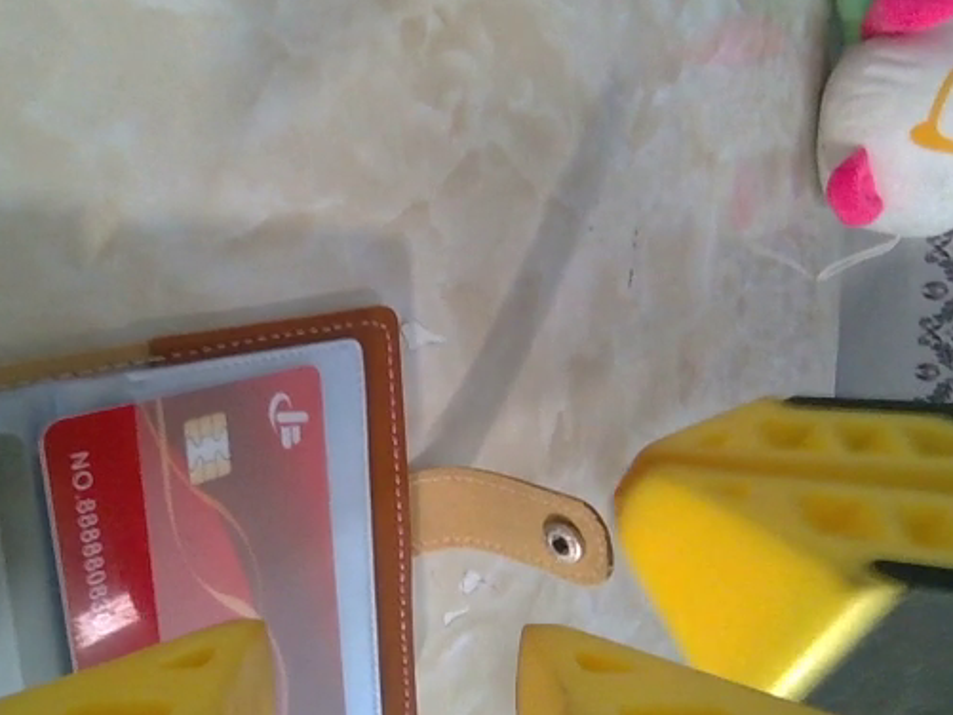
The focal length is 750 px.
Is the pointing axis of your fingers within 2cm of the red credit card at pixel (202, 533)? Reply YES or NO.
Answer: NO
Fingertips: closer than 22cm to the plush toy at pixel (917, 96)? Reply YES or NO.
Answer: NO
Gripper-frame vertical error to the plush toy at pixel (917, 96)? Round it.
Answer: 4cm up
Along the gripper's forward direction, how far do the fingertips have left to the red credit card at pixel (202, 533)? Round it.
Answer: 3cm
